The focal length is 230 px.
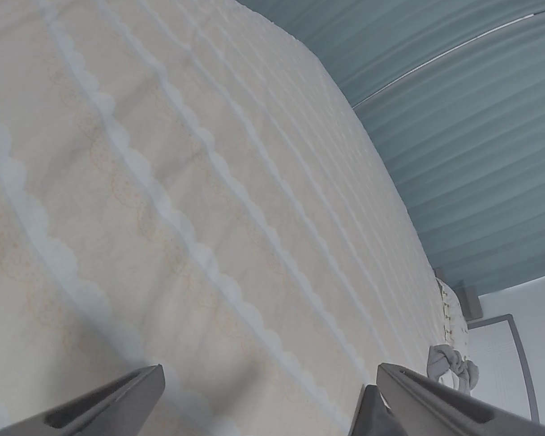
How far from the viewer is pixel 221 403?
0.384 ft

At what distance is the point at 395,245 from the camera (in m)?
0.614

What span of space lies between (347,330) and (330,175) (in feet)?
0.875

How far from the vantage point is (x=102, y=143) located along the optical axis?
13.6 cm

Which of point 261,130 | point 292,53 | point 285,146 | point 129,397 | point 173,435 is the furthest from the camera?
point 292,53

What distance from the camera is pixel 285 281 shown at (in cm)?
21.3

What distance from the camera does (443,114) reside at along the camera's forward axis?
1.189 meters

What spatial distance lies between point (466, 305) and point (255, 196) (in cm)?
191.4

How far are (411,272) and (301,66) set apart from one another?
752mm

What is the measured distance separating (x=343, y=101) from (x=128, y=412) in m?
1.187

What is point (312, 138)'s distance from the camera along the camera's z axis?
430mm

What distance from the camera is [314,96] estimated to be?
604 millimetres

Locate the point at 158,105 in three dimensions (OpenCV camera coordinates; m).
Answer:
(-0.098, -0.102, 0.187)

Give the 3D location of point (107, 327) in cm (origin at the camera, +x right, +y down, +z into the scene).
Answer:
(-8.6, 5.4, 9.6)

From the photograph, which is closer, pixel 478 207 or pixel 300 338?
pixel 300 338

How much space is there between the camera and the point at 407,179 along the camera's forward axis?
1426 mm

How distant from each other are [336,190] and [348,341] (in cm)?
25.1

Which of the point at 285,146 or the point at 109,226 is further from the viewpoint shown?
the point at 285,146

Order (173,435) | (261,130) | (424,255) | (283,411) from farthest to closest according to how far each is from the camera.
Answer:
(424,255) > (261,130) > (283,411) > (173,435)

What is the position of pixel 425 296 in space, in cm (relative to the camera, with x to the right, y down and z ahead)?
(59.6, 28.5, 76.9)

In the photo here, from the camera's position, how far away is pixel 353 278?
321 mm

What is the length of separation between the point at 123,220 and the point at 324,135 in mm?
462

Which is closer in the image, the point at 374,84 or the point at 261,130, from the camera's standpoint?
the point at 261,130
